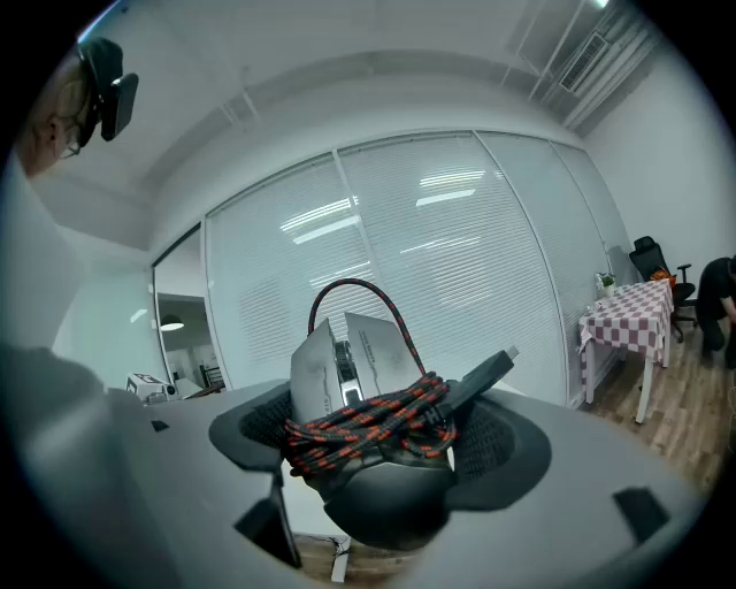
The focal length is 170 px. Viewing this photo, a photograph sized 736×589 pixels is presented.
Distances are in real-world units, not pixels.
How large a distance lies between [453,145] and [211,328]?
7.228 feet

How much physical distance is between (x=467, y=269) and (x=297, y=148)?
57.13 inches

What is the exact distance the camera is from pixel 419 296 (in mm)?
919

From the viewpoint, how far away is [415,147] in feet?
3.356

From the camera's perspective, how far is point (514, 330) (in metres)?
0.877

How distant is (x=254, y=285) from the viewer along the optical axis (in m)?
0.950

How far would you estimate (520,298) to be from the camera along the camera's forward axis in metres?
0.892

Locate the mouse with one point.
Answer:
[366, 369]

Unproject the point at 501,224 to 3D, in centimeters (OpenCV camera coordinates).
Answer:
(87.3, -45.3, 93.7)

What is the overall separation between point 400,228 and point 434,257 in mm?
253

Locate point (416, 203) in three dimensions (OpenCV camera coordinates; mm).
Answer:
(290, -554, 973)

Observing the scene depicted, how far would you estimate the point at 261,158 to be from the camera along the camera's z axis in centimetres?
102.1

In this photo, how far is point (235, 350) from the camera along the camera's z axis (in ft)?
3.009

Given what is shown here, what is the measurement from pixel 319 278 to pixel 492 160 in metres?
1.576

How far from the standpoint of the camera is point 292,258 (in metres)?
0.958
